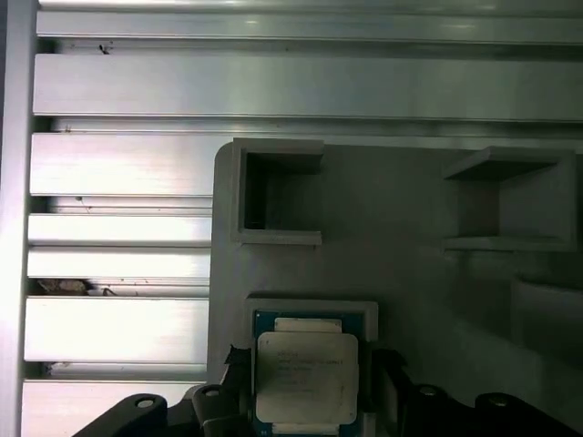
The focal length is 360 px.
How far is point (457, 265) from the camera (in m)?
0.168
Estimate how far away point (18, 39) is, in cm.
17.8
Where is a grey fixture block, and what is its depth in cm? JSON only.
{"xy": [516, 200], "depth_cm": 15.6}
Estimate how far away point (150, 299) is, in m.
0.172
